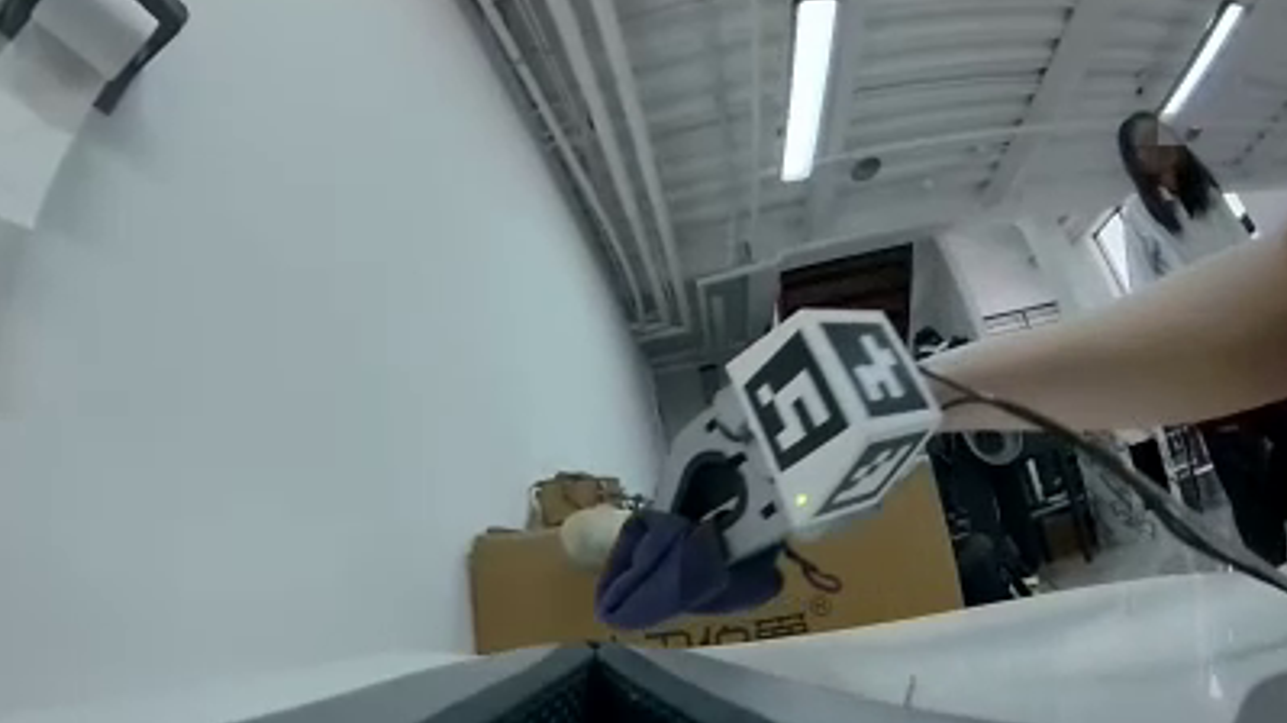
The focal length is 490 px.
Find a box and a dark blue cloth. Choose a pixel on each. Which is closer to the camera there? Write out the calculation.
Box: pixel (891, 563), depth ≈ 63.8 cm
Dark blue cloth: pixel (669, 569), depth ≈ 29.0 cm
Depths: 29.0 < 63.8
Closer to the camera: dark blue cloth
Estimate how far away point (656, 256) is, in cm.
289.4
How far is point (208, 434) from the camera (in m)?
0.424
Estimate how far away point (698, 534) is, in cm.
29.9
